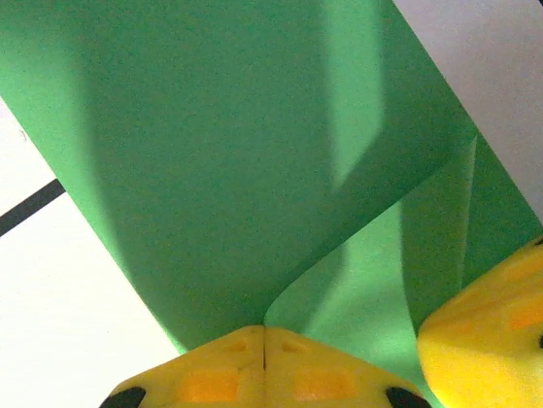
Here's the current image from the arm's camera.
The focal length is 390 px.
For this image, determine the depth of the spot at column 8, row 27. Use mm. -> Roughly 91 mm from the viewpoint.
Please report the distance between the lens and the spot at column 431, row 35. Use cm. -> Around 10.7 cm.
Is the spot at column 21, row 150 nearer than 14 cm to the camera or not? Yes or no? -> Yes.
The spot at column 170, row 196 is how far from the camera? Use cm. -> I'd estimate 9.5 cm.
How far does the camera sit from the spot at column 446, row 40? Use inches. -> Roughly 4.2 in.
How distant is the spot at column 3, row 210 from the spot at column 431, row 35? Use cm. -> About 12.0 cm apart.
